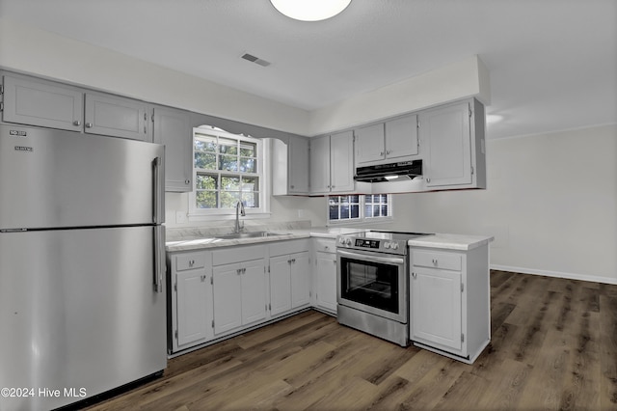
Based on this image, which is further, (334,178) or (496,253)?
(496,253)

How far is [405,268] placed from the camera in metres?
2.69

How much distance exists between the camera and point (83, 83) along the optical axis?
241cm

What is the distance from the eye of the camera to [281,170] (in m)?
4.01

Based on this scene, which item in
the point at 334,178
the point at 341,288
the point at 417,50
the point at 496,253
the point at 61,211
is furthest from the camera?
the point at 496,253

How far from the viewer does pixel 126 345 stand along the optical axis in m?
2.06

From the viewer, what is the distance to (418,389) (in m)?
2.09

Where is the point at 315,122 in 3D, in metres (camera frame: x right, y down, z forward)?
(0.10, -1.13, 4.14)

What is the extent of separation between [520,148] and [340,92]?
12.8 ft

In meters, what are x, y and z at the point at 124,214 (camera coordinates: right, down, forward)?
(-1.24, 0.06, 2.06)

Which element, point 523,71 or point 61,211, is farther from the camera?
point 523,71

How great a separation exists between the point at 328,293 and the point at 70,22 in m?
3.24

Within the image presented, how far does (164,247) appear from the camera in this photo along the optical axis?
223 cm

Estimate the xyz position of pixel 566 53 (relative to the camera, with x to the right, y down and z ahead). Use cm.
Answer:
(224, -132, 265)

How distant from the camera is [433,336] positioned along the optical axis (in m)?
2.58

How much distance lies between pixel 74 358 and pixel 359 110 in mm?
3374

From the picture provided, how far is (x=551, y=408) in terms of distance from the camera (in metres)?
1.87

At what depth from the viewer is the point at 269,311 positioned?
3168mm

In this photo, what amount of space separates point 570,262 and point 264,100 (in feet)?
18.0

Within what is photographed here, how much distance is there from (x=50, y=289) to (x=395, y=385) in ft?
7.53

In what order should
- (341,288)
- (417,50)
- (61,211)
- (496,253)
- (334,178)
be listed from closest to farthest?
(61,211), (417,50), (341,288), (334,178), (496,253)

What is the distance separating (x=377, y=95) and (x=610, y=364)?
10.2 ft
